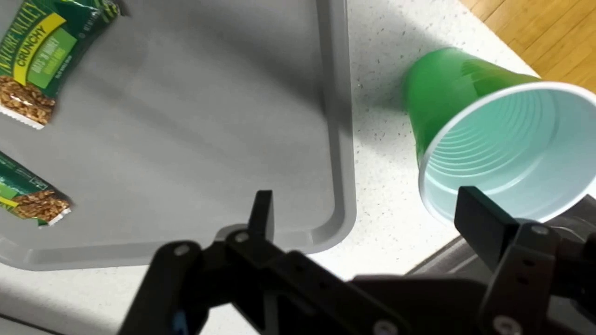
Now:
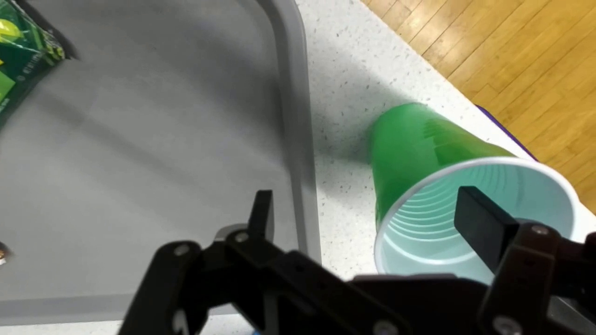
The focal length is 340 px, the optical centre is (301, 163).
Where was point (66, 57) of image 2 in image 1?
[121, 14]
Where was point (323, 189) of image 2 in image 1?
[358, 137]
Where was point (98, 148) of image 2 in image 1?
[149, 103]
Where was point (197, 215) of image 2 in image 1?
[240, 165]
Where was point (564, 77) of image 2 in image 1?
out of view
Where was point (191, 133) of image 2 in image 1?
[234, 86]
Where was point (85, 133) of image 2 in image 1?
[137, 88]
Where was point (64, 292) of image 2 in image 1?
[121, 240]
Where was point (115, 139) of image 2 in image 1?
[165, 93]
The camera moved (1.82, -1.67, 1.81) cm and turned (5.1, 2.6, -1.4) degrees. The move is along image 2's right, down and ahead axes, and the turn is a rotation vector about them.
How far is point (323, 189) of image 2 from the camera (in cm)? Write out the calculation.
Match in image 1: (358, 137)
Lens distortion: small
Without the rotation = (358, 137) rotated by (-5.1, -2.6, 1.4) degrees = (342, 169)
Shift in y = 169 - 189 = -20 px
Pixels from centre = 169 - 163 = 6 px
Depth = (focal length * move down - pixels from centre * move ahead) / shift = (340 * (-1.67) - 6 * 1.81) / (-20) = (-567.8 - 10.86) / (-20) = -578.66 / (-20) = 28.9 cm
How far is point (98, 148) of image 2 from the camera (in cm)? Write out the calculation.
Match in image 1: (149, 103)
Lens distortion: small
Without the rotation = (149, 103) rotated by (-5.1, -2.6, 1.4) degrees = (133, 129)
Shift in x = 133 - 98 = 35 px
Pixels from centre = 133 - 301 = -168 px
Depth = (focal length * move right - pixels from centre * move ahead) / shift = (340 * 1.82 - (-168) * 1.81) / 35 = (618.8 - (-304.08)) / 35 = 922.88 / 35 = 26.4 cm
